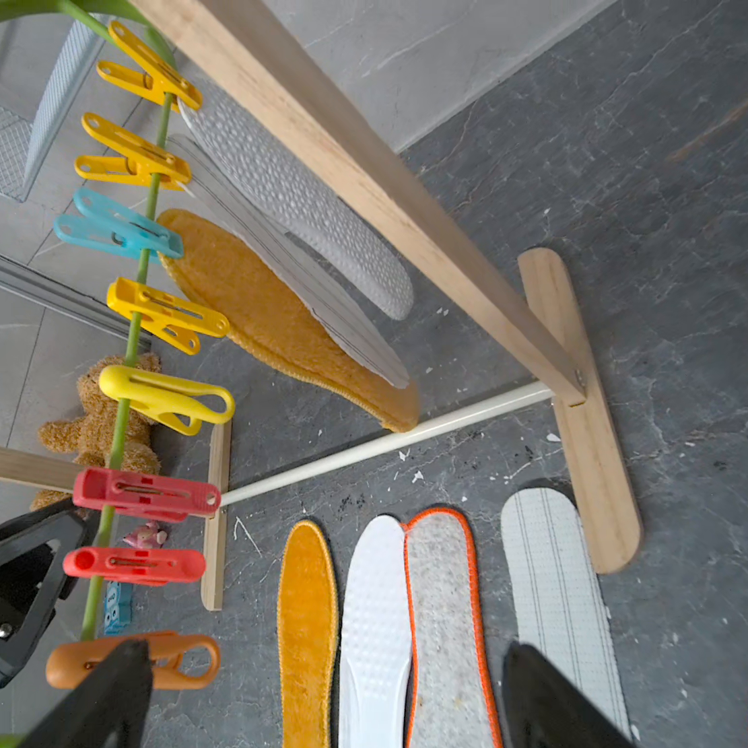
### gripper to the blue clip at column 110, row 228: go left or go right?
left

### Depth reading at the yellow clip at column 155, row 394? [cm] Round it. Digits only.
20

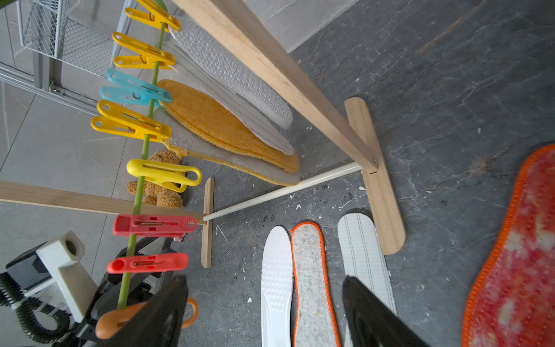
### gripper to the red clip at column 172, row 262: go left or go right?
left

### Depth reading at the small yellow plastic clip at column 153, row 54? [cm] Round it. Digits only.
19

